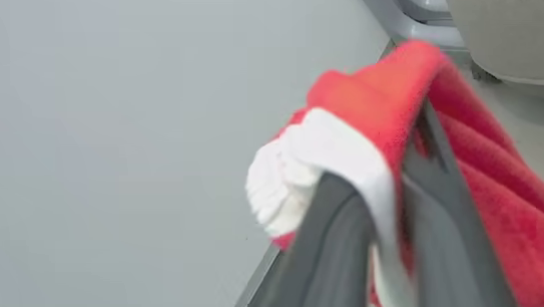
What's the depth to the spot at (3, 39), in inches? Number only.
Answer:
21.1
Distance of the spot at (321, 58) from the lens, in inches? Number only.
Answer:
30.2
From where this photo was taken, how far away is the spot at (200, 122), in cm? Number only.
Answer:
67.7
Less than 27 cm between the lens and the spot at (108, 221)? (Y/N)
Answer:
N
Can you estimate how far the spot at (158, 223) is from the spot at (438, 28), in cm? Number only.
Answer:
53.2
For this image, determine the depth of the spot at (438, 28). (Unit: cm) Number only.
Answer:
79.1
